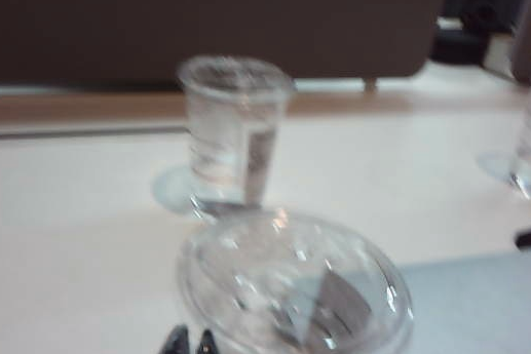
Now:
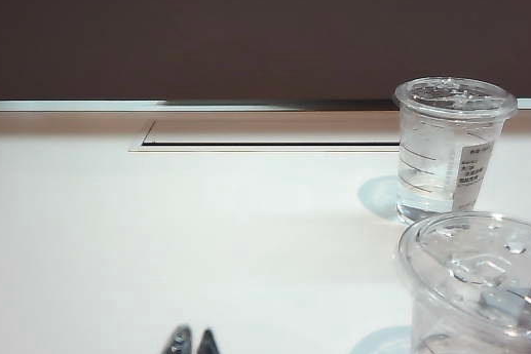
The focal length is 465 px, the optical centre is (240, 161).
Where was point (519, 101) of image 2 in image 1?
[297, 82]
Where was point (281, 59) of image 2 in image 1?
[55, 34]
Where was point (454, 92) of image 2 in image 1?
[236, 73]
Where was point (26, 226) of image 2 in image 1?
out of view
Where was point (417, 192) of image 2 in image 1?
[210, 183]
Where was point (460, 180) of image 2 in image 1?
[250, 168]
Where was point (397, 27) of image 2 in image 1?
[184, 5]
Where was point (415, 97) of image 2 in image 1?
[199, 79]
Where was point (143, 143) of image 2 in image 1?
out of view
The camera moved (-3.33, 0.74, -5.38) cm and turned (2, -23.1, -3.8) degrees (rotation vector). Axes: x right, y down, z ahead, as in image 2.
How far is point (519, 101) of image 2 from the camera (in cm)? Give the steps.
Same point in image 1: (297, 82)
Lens distortion: small
With the camera's turn undone = (297, 82) rotated by (-2, 23.1, 3.8) degrees = (514, 100)
Disparity in x = 514 - 519 = -5 px, too small to triangulate
Estimated depth ≈ 73.3 cm
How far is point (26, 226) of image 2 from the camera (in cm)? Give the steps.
Same point in image 1: out of view, so can't triangulate
Estimated depth ≈ 46.4 cm
